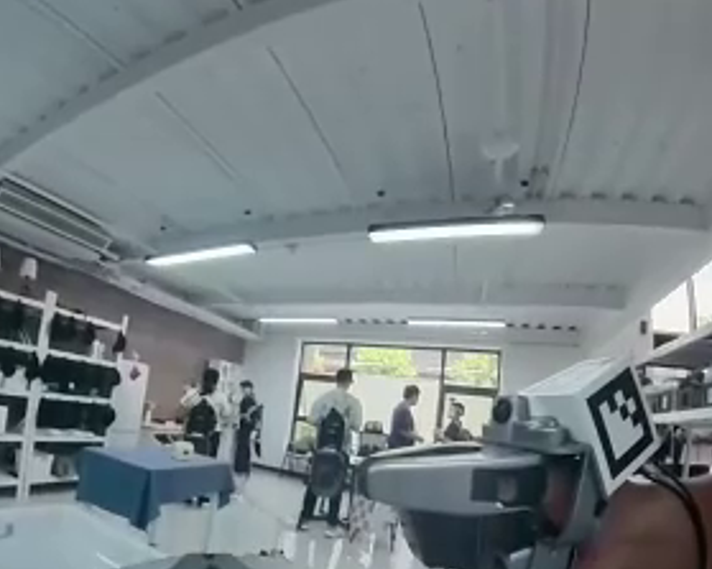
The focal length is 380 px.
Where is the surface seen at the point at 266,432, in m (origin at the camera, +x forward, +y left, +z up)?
(5.456, 1.254, -2.229)

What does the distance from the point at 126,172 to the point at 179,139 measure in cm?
68.4

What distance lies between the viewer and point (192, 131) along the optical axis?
93.98 inches

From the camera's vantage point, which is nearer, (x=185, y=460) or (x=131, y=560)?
(x=131, y=560)

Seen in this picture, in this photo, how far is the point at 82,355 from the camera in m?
3.129

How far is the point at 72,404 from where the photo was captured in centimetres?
295.3

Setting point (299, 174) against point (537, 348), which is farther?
point (537, 348)

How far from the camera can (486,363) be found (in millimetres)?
6000

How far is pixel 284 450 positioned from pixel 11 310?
14.084ft

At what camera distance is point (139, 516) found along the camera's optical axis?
149.8 cm

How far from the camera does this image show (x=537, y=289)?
15.939 feet

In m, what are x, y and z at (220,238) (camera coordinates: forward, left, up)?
(3.662, 1.284, 0.484)

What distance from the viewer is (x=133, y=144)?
2.421 metres

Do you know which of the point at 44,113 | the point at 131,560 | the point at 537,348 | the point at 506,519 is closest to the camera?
the point at 506,519

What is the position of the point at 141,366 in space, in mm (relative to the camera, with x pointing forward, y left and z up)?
(3921, 2446, -914)

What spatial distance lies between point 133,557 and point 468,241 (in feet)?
12.473

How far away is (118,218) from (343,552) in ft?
12.884

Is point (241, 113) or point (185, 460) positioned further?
point (241, 113)

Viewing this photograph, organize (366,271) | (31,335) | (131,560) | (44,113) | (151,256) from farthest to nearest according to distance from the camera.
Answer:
(366,271) > (151,256) > (31,335) > (44,113) > (131,560)

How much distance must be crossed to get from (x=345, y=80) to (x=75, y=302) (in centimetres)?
365.9

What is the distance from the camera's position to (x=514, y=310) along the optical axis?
200.76 inches

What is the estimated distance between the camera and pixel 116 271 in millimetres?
4090

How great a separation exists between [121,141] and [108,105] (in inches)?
25.23
